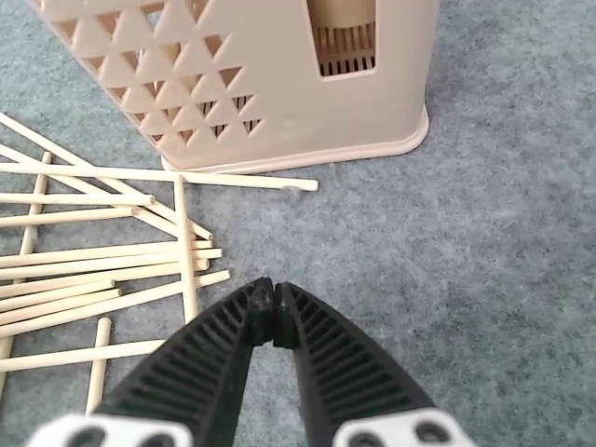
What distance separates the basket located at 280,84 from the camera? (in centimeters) 17.1 centimeters.
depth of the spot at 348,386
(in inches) 3.4 inches.
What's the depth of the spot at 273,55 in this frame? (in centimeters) 15.8 centimeters.
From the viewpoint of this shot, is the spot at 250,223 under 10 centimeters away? Nope.
